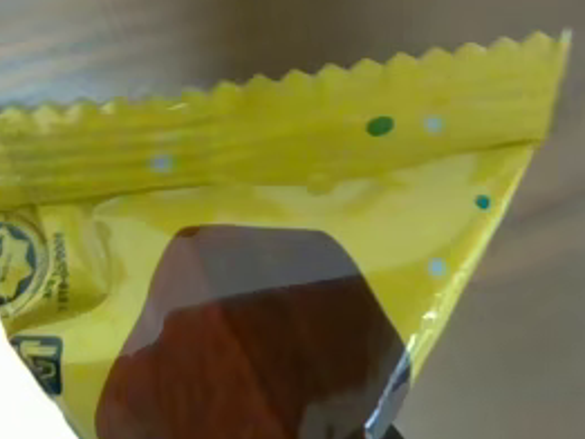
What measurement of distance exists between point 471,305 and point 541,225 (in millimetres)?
28

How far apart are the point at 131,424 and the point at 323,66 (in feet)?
0.405

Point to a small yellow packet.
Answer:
(258, 207)

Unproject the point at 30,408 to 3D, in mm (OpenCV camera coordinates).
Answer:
(-72, 52, 199)

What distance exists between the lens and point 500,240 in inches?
7.73

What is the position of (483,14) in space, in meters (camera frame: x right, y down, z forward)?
(0.044, -0.048, 0.170)

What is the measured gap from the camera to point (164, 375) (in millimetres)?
61

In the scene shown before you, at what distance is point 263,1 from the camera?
16.2cm

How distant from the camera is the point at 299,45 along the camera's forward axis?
0.549 feet

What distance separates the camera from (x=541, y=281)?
20.3 cm

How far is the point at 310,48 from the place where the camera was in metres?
0.168

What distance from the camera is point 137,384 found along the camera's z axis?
61 millimetres

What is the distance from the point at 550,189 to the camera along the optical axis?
192 mm
